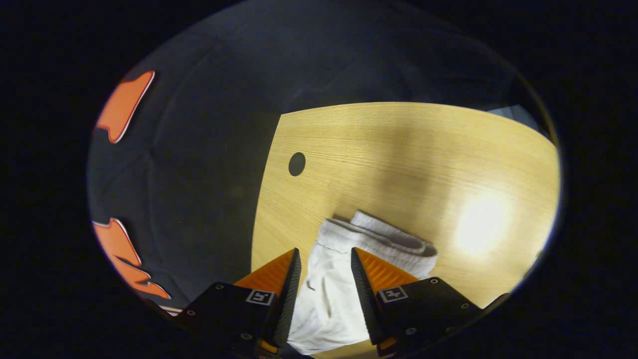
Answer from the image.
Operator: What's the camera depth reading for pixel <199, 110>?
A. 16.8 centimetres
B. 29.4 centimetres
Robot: B. 29.4 centimetres
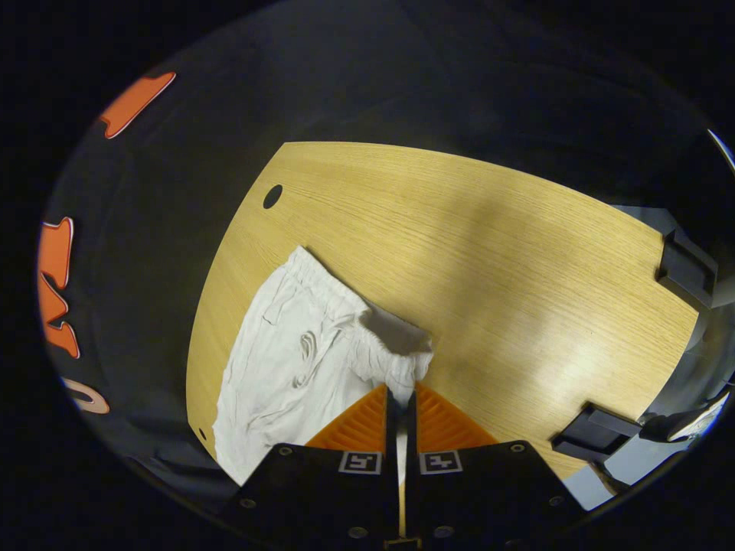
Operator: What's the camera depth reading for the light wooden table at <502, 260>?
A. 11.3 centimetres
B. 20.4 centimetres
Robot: B. 20.4 centimetres
